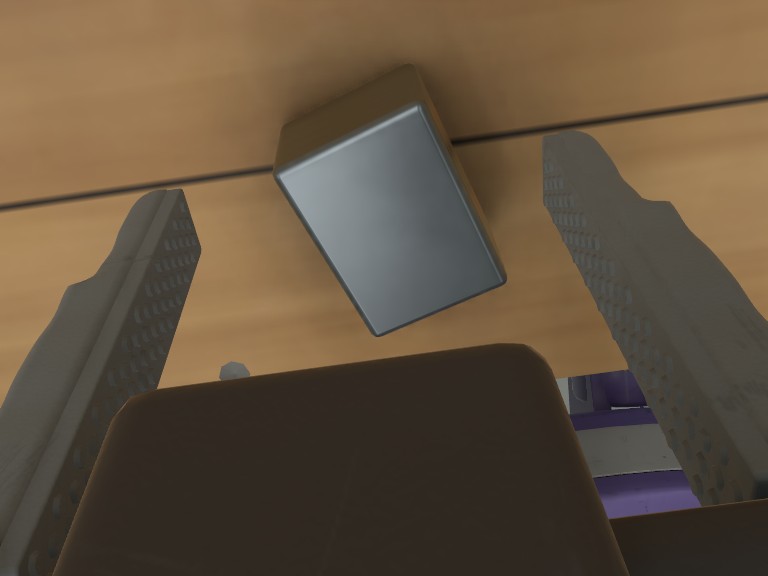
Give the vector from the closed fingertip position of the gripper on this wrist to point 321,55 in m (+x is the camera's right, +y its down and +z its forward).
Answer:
(-0.016, -0.053, 0.065)

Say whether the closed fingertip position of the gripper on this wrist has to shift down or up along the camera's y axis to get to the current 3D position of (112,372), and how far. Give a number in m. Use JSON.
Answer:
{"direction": "down", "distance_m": 0.035}

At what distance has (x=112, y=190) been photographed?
25.5 centimetres

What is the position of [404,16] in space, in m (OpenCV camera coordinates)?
(0.006, -0.085, 0.227)

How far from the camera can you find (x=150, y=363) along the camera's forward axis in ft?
0.42

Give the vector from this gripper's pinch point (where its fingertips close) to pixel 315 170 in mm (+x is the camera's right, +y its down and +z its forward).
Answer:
(-16, -13, 44)

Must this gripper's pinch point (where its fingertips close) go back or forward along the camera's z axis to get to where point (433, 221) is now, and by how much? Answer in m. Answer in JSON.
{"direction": "forward", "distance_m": 0.055}

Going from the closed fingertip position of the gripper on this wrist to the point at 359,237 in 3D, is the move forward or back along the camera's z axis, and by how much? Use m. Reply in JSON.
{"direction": "forward", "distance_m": 0.057}

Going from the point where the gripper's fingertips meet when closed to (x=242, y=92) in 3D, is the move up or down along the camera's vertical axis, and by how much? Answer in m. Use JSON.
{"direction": "up", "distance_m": 0.043}

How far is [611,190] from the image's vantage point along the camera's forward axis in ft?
0.44

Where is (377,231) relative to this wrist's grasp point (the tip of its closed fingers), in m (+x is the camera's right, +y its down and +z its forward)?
(0.002, 0.004, 0.056)

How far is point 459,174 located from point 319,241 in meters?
0.05

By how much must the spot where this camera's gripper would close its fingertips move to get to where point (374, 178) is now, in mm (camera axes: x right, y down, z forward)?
(1, -11, 46)

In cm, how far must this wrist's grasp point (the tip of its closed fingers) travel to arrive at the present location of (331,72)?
8.5

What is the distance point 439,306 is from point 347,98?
7.4 centimetres

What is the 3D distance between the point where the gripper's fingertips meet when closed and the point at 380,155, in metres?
0.04

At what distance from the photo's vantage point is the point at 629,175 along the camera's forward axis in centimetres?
26.1

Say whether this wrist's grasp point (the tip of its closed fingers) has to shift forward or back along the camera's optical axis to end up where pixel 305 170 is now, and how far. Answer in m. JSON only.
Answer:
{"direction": "forward", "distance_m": 0.044}

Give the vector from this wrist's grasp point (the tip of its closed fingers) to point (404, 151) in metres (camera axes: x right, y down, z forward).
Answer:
(0.010, -0.018, 0.042)

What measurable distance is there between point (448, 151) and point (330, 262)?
51mm
